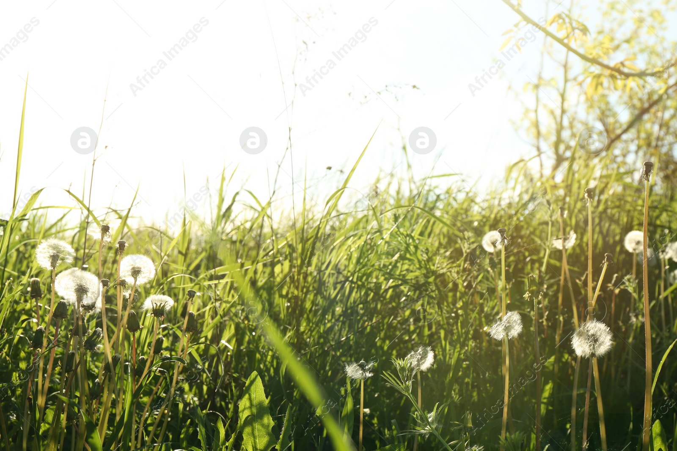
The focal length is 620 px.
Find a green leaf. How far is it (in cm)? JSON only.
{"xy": [348, 412], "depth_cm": 63.8}
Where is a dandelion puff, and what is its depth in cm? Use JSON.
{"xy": [78, 287], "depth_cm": 61.0}
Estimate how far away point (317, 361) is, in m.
0.83
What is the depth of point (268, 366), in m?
0.84
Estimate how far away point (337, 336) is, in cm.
86.8
